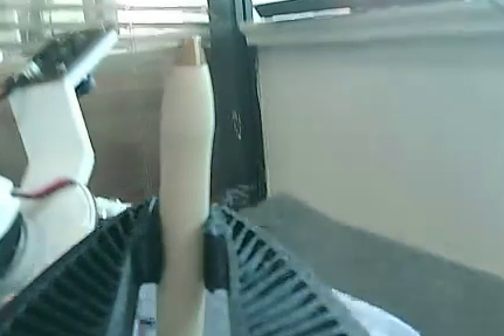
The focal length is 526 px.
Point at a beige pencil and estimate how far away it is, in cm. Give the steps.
Position in the image: (181, 184)
Edges: (160, 215), (207, 217)
Apparent size = sqrt((207 - 160)**2 + (217 - 215)**2) = 47 px
Physical size ~ 1.1 cm
Distance = focal length * physical size / apparent size = 526 * 1.1 / 47 = 12.3 cm
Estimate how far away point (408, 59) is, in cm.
60.5
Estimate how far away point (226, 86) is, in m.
0.863
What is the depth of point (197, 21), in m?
0.838
